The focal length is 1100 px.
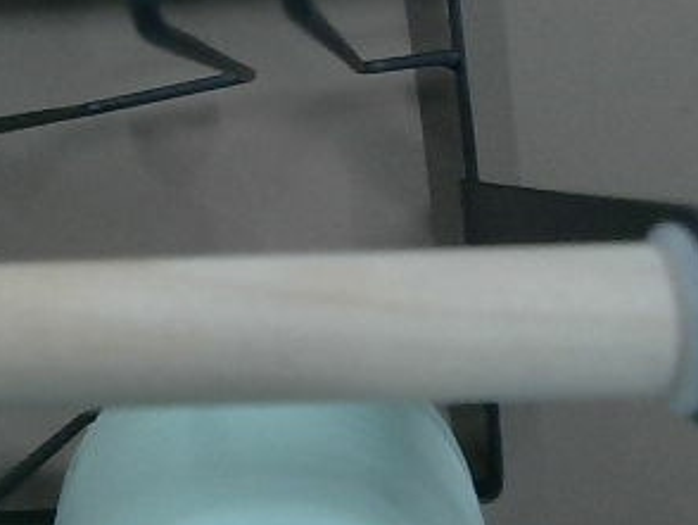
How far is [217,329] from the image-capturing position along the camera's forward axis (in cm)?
9.8

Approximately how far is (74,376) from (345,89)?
18.4cm

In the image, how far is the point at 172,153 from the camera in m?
0.272

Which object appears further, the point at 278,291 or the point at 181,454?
the point at 181,454

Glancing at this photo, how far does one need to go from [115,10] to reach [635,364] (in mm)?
202

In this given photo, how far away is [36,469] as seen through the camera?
0.903 ft

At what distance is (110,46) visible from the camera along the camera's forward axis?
27.0 centimetres

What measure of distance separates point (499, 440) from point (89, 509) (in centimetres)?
15.2

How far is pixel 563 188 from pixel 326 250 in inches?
2.37

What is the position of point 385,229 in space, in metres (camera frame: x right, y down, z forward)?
(0.009, -0.008, 0.276)

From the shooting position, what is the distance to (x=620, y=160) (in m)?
0.276

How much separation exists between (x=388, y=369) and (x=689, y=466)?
0.673 feet

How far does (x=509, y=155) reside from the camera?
275 mm

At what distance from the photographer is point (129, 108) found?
10.69 inches

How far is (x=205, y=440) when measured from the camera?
0.143 metres

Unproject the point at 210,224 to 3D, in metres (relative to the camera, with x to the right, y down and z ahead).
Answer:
(-0.035, -0.009, 0.273)

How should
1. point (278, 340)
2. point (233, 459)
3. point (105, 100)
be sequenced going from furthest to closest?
point (105, 100), point (233, 459), point (278, 340)

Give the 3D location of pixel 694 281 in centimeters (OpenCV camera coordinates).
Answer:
(3.0, 0.2, 9.9)

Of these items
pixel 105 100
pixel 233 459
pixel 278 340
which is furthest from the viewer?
pixel 105 100

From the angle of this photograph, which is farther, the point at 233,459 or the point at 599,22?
the point at 599,22

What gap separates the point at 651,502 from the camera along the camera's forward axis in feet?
0.933

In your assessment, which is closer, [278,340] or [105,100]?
[278,340]

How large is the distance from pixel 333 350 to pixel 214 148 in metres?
0.181
